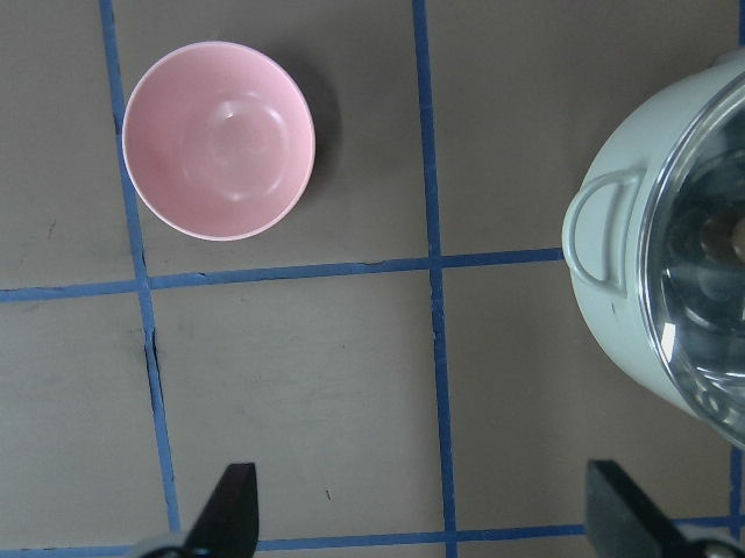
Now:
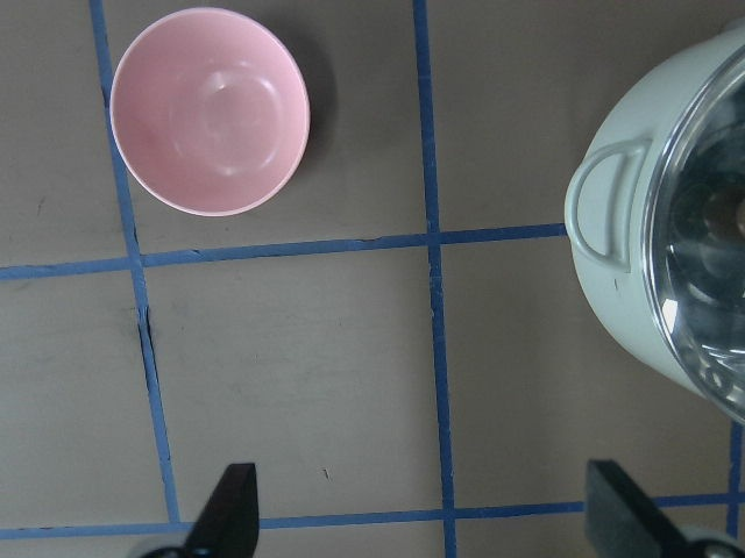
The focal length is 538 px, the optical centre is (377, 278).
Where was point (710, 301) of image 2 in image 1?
[707, 325]
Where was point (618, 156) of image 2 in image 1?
[614, 185]
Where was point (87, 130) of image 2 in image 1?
[99, 156]
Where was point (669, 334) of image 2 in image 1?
[665, 357]
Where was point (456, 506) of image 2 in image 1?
[458, 528]
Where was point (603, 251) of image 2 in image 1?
[600, 277]
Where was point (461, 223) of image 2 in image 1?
[462, 247]
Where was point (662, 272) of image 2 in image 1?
[658, 297]
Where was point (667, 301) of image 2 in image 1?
[664, 325]
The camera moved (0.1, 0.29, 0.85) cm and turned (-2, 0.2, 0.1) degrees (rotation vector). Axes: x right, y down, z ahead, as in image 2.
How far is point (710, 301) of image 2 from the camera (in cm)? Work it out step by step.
In image 1: (707, 325)
Lens distortion: small
Without the rotation = (707, 325) rotated by (2, -0.2, -0.1) degrees = (704, 305)
Disparity in x = 704 - 710 = -6 px, too small to triangulate
Estimated depth ≈ 36.9 cm
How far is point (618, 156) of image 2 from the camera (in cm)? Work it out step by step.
In image 1: (614, 185)
Lens distortion: small
Without the rotation = (614, 185) rotated by (2, -0.2, -0.1) degrees = (613, 165)
Disparity in y = 165 - 156 = 9 px, too small to triangulate
Estimated depth ≈ 30.9 cm
